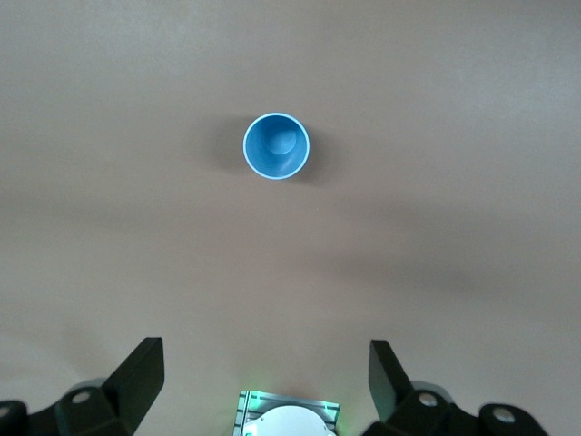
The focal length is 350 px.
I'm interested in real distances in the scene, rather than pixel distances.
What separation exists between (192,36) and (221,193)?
8.64 inches

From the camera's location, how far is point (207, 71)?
485mm

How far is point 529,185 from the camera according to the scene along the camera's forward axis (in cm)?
53.2

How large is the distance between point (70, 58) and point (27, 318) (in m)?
0.45

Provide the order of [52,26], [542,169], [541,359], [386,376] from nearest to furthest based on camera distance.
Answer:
[386,376]
[52,26]
[542,169]
[541,359]

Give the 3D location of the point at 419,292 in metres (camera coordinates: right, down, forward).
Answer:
(0.215, 0.125, 0.593)

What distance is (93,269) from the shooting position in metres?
0.58

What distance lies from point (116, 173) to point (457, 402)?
73.5 centimetres

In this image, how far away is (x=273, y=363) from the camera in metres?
0.65

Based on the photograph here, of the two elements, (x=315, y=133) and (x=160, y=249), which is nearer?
(x=315, y=133)

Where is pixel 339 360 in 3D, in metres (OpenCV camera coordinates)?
(0.086, 0.257, 0.640)

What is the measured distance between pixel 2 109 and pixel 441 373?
33.04 inches

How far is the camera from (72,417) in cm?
9.7

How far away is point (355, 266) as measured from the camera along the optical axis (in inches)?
22.80

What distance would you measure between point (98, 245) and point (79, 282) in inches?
3.24

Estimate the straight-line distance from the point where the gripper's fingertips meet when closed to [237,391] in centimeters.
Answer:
57.9

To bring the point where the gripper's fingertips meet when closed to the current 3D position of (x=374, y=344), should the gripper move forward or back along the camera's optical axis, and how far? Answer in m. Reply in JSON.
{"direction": "back", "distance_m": 0.022}

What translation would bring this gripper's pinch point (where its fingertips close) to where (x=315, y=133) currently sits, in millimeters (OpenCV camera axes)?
(44, -184, 349)

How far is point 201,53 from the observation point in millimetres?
478

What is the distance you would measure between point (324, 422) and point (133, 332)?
40.4 centimetres

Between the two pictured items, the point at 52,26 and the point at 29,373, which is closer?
the point at 52,26

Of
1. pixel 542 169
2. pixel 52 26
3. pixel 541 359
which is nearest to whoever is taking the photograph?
pixel 52 26

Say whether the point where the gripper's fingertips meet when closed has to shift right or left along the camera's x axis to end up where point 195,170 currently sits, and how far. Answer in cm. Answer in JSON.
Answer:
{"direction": "left", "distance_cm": 13.6}

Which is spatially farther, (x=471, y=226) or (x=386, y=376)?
(x=471, y=226)

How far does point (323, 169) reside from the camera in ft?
1.73

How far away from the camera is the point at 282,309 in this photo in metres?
0.61

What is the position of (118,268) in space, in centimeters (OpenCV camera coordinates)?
(-29.1, 8.2, 58.4)
